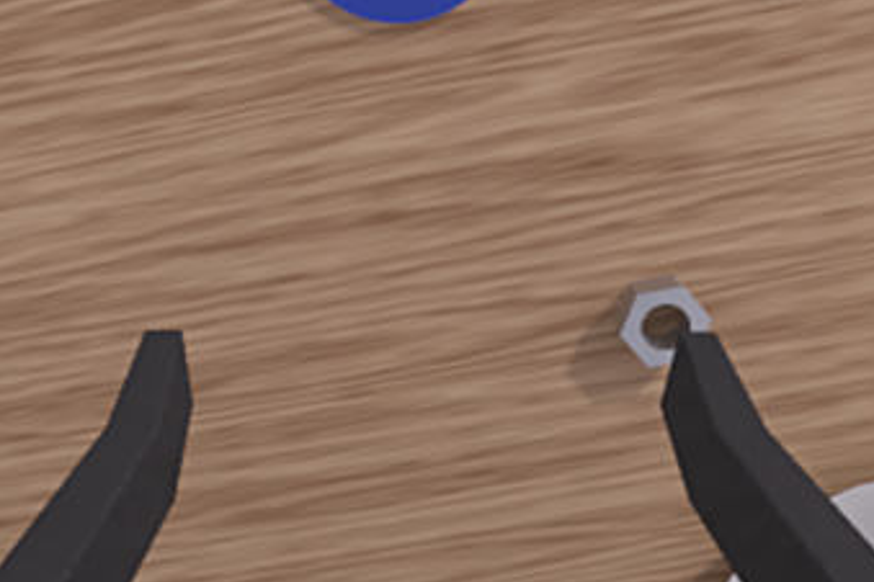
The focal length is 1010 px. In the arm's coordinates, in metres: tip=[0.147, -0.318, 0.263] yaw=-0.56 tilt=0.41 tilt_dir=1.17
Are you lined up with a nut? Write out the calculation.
Nut: at (643, 302)
Going straight down, the gripper lands at: (436, 125)
Gap right in the picture: about 0.085 m
Gap up in the picture: about -0.068 m
Picture right, in the arm's axes = (cos(yaw), sin(yaw)) = (cos(-0.56), sin(-0.56)) = (0.847, -0.531)
Picture up, in the arm's axes = (-sin(yaw), cos(yaw)) = (0.531, 0.847)
Move = gap right * picture right + gap up * picture up = 0.085 * (0.847, -0.531) + (-0.068) * (0.531, 0.847) = (0.036, -0.103) m
Target = tip + move = (0.147, -0.318) + (0.036, -0.103) = (0.183, -0.421) m
Length of the move = sqrt(0.036^2 + (-0.103)^2) = 0.109 m
Lined up (within 0.02 m)? 0.109 >= 0.02, so no
